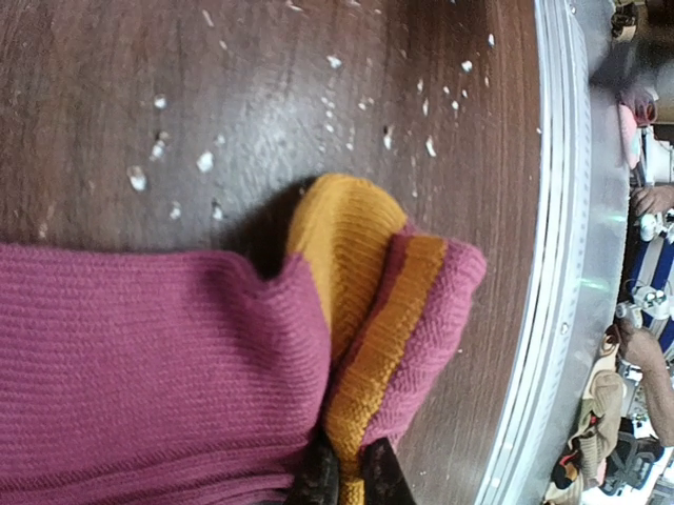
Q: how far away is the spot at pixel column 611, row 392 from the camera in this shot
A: 44.8 centimetres
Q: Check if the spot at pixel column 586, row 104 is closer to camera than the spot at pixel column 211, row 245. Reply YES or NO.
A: NO
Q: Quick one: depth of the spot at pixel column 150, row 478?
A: 6.0 centimetres
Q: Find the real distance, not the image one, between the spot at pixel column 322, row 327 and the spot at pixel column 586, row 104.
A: 31.5 centimetres
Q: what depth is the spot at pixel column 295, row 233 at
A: 7.6 centimetres
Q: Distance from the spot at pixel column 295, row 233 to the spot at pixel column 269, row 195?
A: 1.2 centimetres
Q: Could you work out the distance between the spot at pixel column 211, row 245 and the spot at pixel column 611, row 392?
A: 63.9 centimetres
